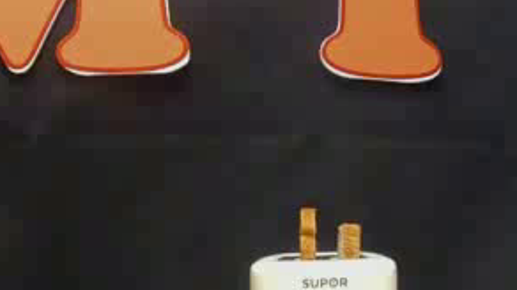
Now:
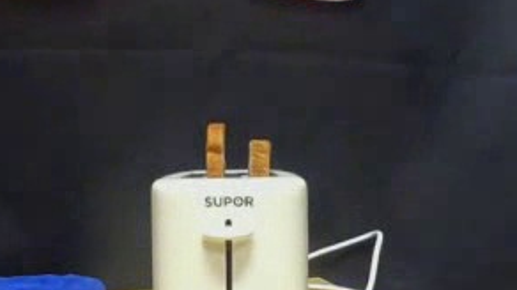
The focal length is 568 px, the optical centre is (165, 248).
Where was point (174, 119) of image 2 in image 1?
[265, 204]
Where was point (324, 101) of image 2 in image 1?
[408, 184]
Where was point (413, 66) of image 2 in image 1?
[488, 142]
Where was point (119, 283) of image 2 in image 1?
out of view
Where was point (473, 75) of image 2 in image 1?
out of view
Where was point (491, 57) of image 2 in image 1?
out of view
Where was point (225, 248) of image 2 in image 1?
out of view
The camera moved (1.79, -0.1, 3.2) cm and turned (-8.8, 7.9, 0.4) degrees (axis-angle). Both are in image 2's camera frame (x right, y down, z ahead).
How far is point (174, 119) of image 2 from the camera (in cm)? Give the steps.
Same point in image 1: (265, 204)
Lens distortion: too large to triangulate
Estimated depth ~ 64.8 cm
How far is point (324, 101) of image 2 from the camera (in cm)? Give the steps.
Same point in image 1: (408, 184)
Lens distortion: too large to triangulate
Estimated depth ~ 66.9 cm
